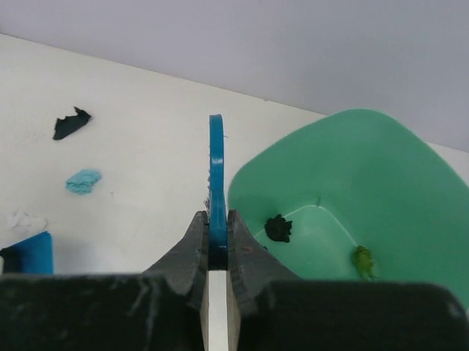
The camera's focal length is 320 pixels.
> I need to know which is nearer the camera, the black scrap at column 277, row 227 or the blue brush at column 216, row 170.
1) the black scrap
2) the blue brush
2
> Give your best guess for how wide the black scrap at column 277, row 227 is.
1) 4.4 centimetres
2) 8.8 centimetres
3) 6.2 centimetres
1
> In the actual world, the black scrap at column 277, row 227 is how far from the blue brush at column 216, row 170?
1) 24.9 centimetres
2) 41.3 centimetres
2
